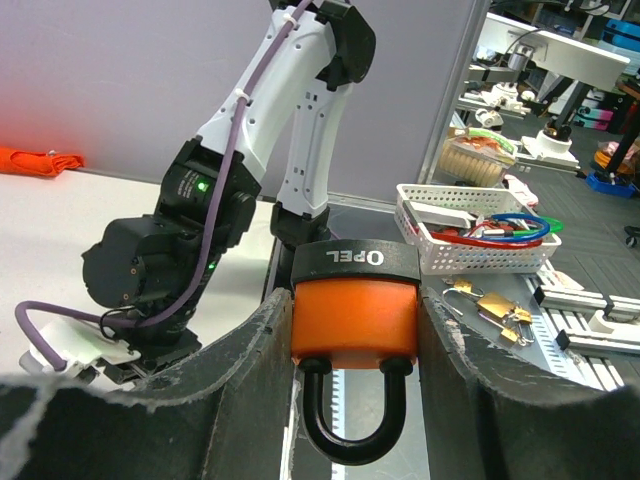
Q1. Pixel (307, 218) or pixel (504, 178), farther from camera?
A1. pixel (504, 178)

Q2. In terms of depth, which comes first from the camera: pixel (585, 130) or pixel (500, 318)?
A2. pixel (500, 318)

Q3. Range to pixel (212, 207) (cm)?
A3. 39.5 cm

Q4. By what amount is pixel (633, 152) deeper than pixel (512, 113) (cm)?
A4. 208.2 cm

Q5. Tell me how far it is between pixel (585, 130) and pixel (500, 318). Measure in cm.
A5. 478.2 cm

